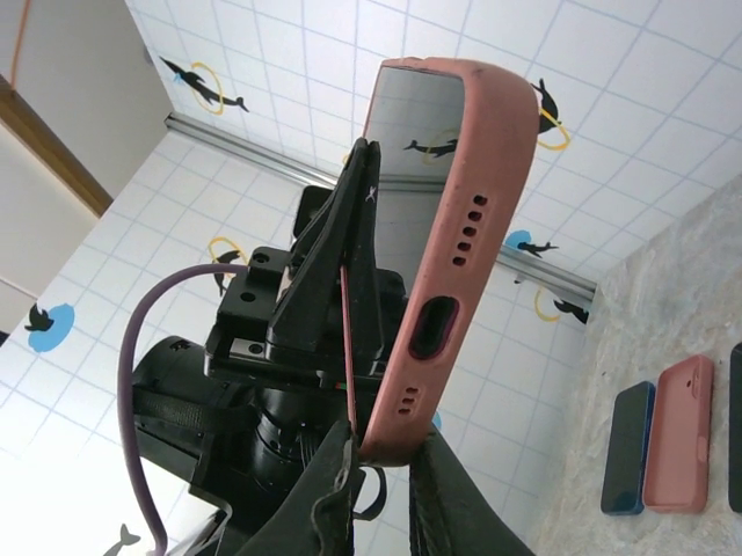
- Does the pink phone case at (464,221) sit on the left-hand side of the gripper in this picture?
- no
